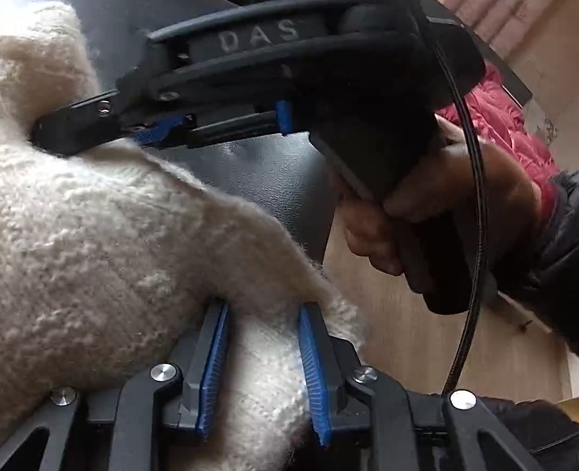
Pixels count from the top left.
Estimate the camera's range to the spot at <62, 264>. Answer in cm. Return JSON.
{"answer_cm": 7.2}
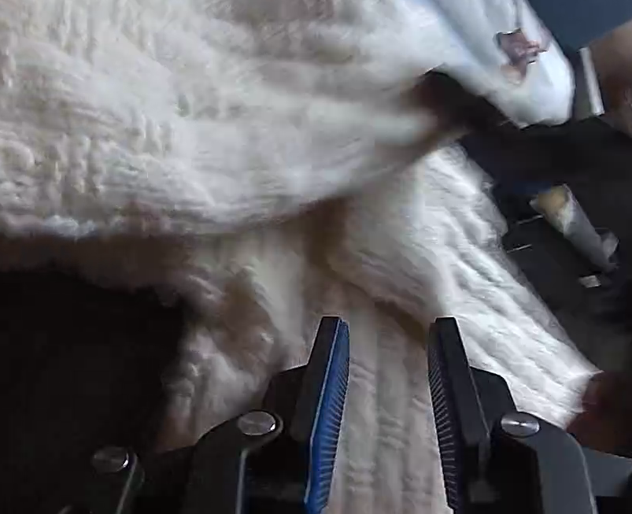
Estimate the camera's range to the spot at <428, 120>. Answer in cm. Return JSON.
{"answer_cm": 16.1}
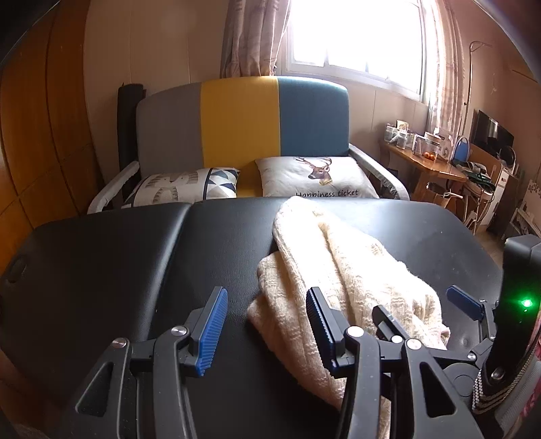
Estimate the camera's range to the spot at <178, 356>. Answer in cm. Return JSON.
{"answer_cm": 6.7}
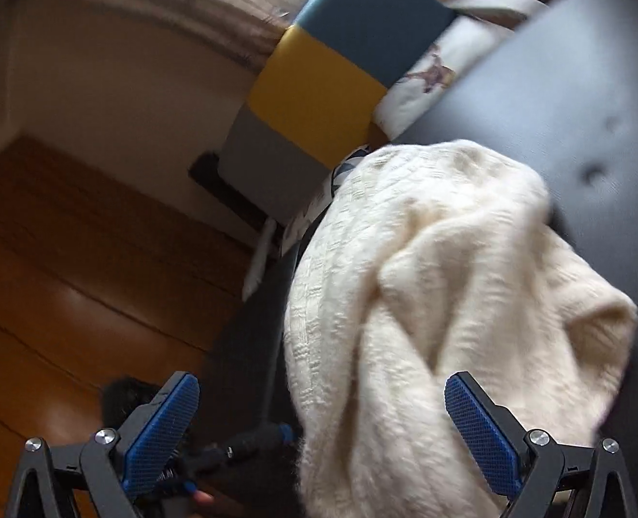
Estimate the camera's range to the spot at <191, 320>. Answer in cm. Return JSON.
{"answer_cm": 136.9}
